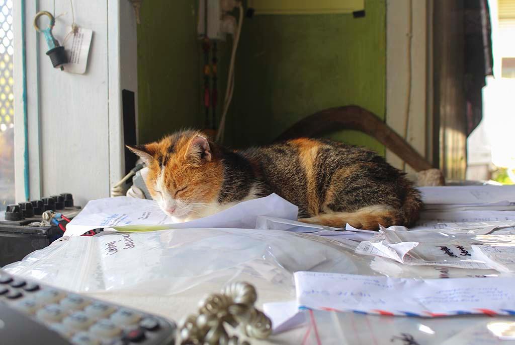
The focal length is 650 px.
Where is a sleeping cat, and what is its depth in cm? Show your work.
Location: (281, 174)
Endpoints: (129, 147), (417, 194)
Span in the image = sqrt((417 - 129)^2 + (194 - 147)^2) = 292 px
Physical span ≈ 36.1 cm
Depth = focal length * physical span / span in the image = 650 * 36.1 / 292 = 80.4 cm
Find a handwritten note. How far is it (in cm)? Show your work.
Location: (159, 220)
Endpoints: (66, 227), (297, 210)
Span in the image = sqrt((297 - 66)^2 + (227 - 210)^2) = 232 px
Physical span ≈ 25.2 cm
Depth = focal length * physical span / span in the image = 650 * 25.2 / 232 = 70.6 cm
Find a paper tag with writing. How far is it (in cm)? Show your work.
Location: (78, 50)
Endpoints: (73, 72), (82, 27)
Span in the image = sqrt((82 - 73)^2 + (72 - 27)^2) = 46 px
Physical span ≈ 6.1 cm
Depth = focal length * physical span / span in the image = 650 * 6.1 / 46 = 86.2 cm
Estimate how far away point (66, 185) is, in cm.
90.0
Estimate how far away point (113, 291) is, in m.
0.535
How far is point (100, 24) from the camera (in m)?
0.873
